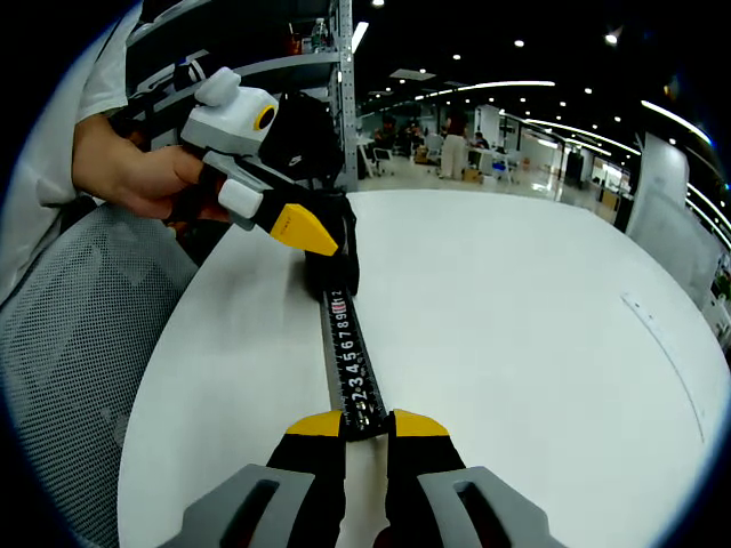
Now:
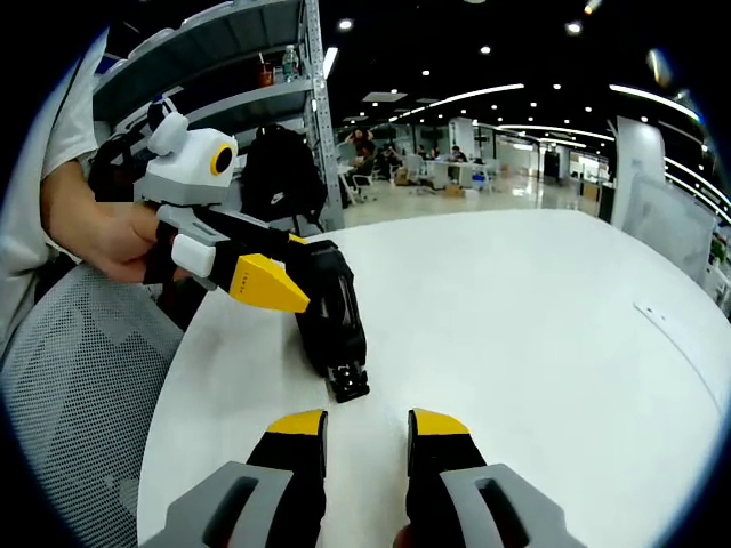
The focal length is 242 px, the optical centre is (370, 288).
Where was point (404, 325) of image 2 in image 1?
[400, 277]
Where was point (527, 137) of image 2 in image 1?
[552, 135]
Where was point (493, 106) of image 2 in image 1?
[522, 99]
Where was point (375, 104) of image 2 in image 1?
[402, 81]
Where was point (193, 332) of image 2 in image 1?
[205, 271]
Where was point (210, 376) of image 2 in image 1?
[217, 307]
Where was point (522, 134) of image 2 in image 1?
[548, 131]
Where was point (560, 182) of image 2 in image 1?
[580, 184]
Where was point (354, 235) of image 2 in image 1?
[367, 201]
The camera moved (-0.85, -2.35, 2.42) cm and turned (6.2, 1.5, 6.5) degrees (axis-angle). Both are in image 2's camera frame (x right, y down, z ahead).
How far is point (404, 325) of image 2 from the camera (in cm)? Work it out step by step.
In image 1: (400, 277)
Lens distortion: small
With the camera's turn undone = (400, 277) rotated by (-6.2, -1.5, -6.5) degrees = (394, 300)
Parallax in y = 300 - 325 = -25 px
Pixels from centre = 300 - 288 = 12 px
Depth = (focal length · move down - pixels from centre · move ahead) / parallax = (242 · (-2.35) - 12 · 2.42) / (-25) = (-568.7 - 29.04) / (-25) = -597.74 / (-25) = 23.9 cm
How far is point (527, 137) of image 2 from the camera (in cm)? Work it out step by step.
In image 1: (552, 135)
Lens distortion: too large to triangulate
Depth ≈ 413.6 cm
